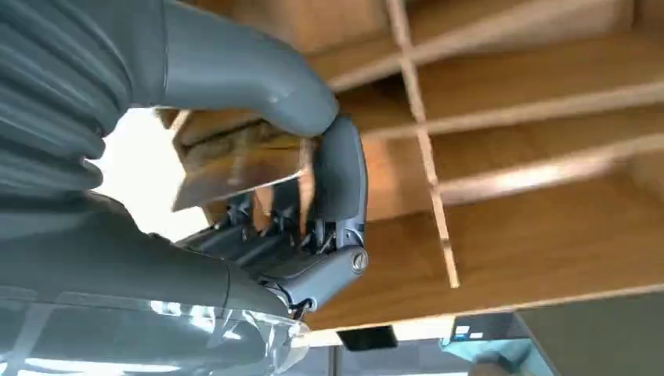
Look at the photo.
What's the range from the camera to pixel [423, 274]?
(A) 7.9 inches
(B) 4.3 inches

(A) 7.9 inches

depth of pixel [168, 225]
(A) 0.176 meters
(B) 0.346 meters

(B) 0.346 meters

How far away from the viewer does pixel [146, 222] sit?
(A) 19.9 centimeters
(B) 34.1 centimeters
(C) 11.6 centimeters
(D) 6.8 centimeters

(B) 34.1 centimeters

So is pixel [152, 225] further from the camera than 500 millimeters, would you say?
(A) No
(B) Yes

(A) No

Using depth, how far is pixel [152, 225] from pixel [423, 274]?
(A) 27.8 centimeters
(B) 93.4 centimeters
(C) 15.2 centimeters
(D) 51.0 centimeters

(A) 27.8 centimeters

